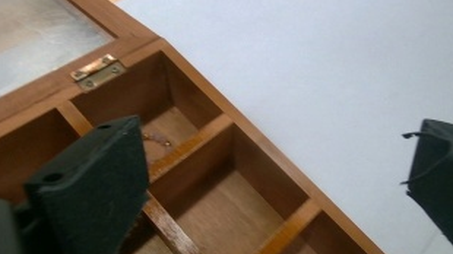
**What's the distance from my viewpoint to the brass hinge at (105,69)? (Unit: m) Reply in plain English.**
The brass hinge at (105,69) has a depth from the camera of 0.172 metres.

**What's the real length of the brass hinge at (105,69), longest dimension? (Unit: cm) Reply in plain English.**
Based on the photo, the length of the brass hinge at (105,69) is estimated at 2.4 centimetres.

